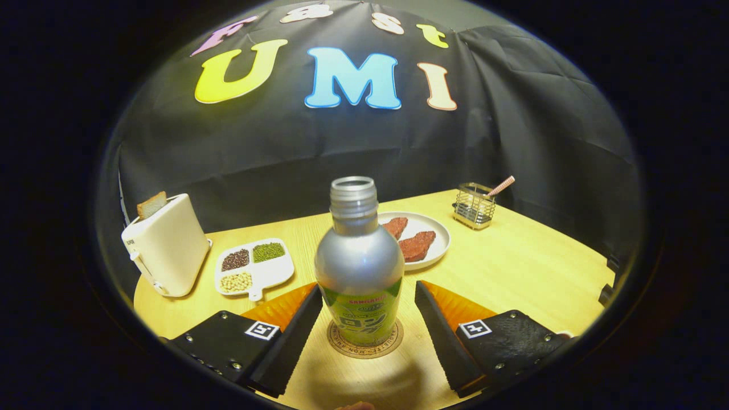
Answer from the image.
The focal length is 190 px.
The bottle seen at column 360, row 267 lies at roughly 9 cm from the camera.
The direct distance between the pale wooden bench seen at column 512, row 273 and the round coaster seen at column 366, row 352 works out to 27 cm.
Seen from the camera, the surface at column 215, row 229 lies at a depth of 41 cm.
Measured point to point, the surface at column 399, row 130 and the bottle seen at column 360, row 267 are 59 cm apart.
In this image, the surface at column 467, row 154 is behind the surface at column 243, row 245 by roughly 44 cm.
The depth of the pale wooden bench seen at column 512, row 273 is 23 cm.
The image puts the round coaster seen at column 366, row 352 at a depth of 14 cm.
